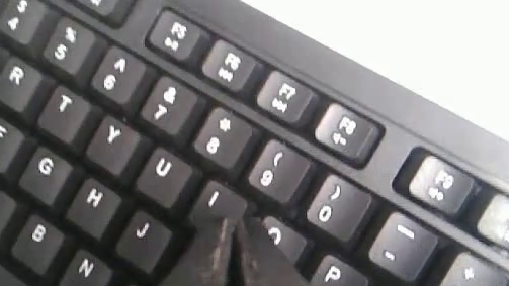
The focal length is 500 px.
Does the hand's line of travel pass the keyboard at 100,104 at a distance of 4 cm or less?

No.

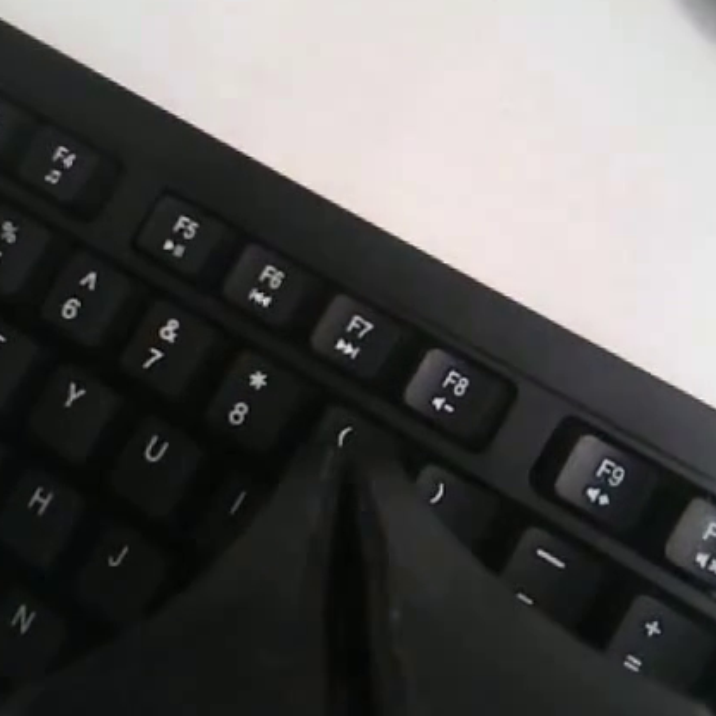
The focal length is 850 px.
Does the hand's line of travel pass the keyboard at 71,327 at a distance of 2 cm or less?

No.

